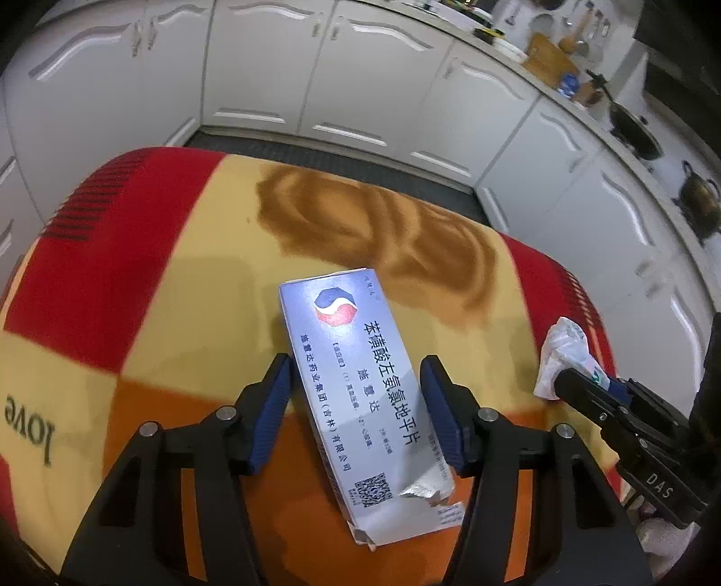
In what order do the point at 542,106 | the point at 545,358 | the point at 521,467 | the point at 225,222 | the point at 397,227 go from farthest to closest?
the point at 542,106, the point at 397,227, the point at 225,222, the point at 545,358, the point at 521,467

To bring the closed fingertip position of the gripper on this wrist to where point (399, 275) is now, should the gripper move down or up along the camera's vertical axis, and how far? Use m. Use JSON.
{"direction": "up", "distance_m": 0.047}

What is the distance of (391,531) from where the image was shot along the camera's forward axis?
7.9 centimetres

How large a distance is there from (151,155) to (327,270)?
187 millimetres

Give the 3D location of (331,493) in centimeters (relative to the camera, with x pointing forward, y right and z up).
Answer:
(9.8, -1.1, -8.6)

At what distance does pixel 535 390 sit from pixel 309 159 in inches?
45.88

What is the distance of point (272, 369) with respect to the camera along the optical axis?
0.103 metres

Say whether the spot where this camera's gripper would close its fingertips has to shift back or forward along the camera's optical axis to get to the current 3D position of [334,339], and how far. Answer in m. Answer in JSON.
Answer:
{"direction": "back", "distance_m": 0.023}

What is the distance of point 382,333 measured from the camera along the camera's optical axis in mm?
114

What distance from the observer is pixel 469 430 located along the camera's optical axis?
69 millimetres

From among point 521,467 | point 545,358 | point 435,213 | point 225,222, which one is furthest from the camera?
point 435,213

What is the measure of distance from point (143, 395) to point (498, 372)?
0.198 m

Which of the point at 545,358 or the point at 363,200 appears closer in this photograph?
the point at 545,358

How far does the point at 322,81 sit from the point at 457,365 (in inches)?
44.23

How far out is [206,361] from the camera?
112 mm

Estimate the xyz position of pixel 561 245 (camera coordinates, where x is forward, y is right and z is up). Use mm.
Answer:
(761, 712, 170)

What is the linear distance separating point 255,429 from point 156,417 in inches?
2.48

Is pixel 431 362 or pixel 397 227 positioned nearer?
pixel 431 362

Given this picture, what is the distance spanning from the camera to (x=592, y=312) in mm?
250

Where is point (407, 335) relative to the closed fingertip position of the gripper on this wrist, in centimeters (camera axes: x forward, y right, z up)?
(2.0, 2.8, 1.3)

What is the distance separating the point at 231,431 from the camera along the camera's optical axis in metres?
0.068

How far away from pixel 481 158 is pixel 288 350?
4.498 feet

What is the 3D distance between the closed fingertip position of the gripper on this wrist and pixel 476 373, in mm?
75

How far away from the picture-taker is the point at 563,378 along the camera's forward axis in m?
0.122

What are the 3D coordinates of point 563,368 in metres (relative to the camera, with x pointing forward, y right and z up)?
(0.123, 0.118, -0.042)

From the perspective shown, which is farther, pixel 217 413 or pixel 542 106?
pixel 542 106

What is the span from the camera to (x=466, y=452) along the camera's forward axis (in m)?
0.064
